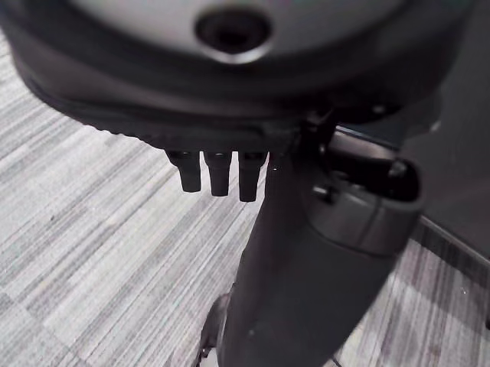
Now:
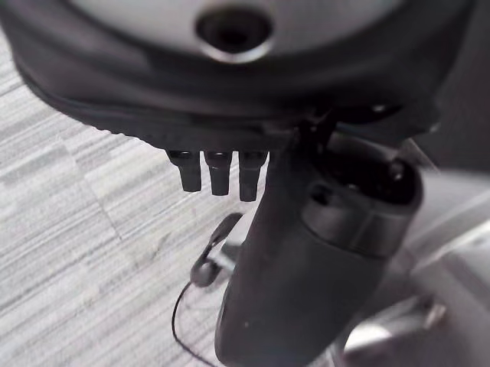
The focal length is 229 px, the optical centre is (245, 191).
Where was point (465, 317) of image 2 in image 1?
out of view
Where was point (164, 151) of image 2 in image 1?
moved
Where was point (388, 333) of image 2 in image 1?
out of view
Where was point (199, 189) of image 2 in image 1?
on the gripper
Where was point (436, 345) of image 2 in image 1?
out of view
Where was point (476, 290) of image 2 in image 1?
out of view
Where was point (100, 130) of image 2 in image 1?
on the gripper
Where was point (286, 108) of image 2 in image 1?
on the gripper
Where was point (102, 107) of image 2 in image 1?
on the gripper
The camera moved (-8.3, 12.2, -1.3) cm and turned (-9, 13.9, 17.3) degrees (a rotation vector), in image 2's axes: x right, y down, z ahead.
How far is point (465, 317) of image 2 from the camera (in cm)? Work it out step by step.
In image 1: out of view, so can't triangulate
Depth ≈ 52.4 cm
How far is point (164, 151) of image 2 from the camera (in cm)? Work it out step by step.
In image 1: it moved, so can't triangulate
Depth ≈ 6.0 cm
